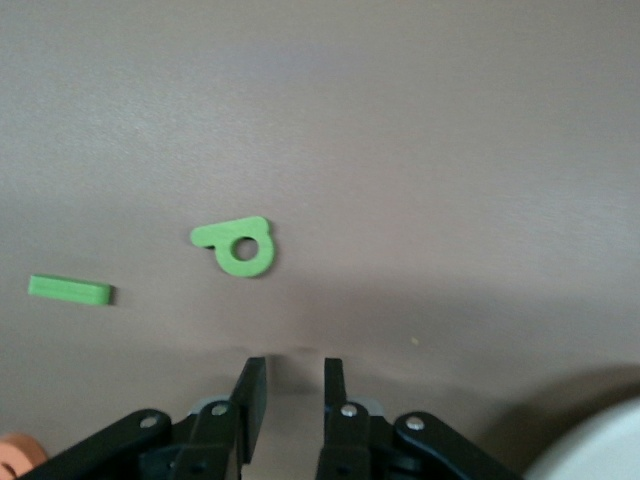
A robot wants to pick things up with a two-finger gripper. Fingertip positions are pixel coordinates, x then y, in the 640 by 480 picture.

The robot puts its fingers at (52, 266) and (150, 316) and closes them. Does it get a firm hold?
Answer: No

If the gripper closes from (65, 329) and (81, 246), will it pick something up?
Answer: Yes

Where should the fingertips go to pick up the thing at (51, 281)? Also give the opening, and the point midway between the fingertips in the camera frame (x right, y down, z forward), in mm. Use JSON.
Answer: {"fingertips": [[69, 323], [78, 252]], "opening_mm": 31, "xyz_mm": [-107, 20, 166]}

